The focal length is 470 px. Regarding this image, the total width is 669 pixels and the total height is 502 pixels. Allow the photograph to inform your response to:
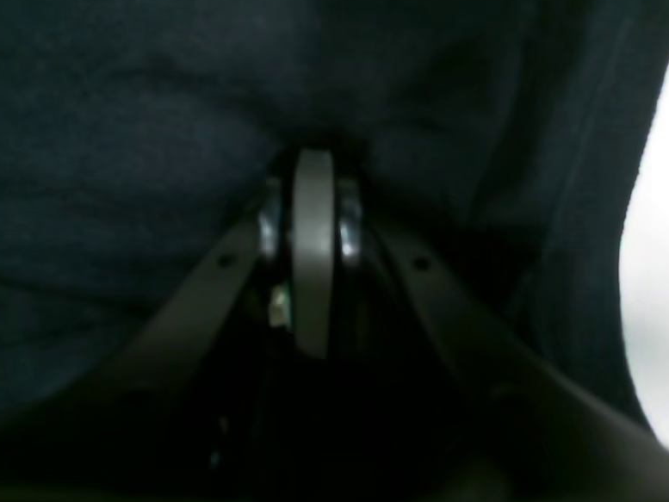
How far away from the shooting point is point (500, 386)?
6.2cm

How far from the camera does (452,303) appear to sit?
0.076 m

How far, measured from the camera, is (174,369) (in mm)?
62

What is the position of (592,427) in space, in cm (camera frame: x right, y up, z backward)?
(3.0, -2.0, -5.6)

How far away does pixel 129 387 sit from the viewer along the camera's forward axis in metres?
0.060

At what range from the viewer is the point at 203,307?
0.074 m

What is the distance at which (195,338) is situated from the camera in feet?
0.223

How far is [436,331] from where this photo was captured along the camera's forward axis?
0.071 meters

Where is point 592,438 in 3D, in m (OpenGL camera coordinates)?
(0.029, -0.021, -0.055)

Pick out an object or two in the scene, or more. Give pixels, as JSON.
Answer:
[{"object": "T-shirt", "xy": [29, 134]}]

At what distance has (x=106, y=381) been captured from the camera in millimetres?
60
